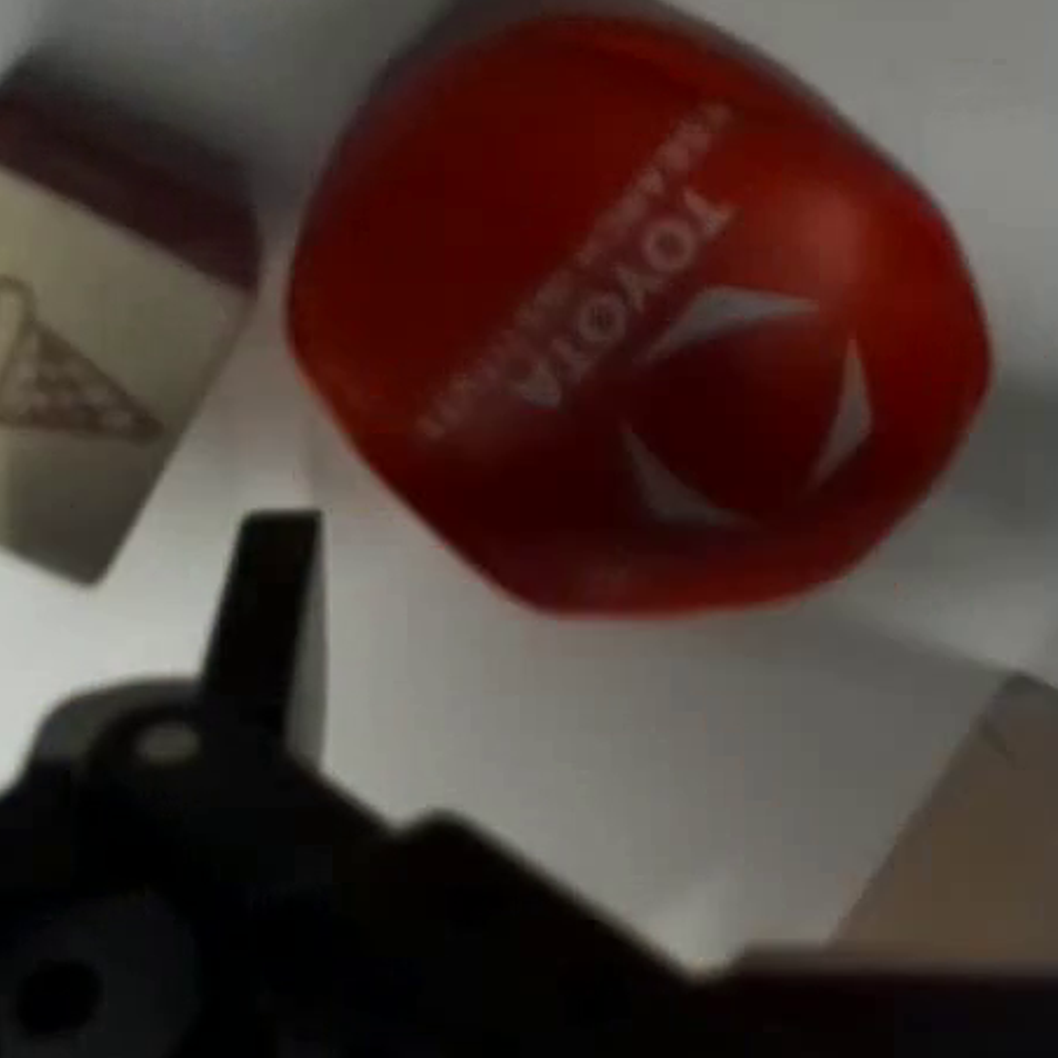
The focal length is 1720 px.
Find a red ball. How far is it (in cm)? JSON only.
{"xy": [637, 321], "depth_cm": 15.2}
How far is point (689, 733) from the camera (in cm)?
20.0
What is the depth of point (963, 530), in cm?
19.6
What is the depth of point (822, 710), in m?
0.201
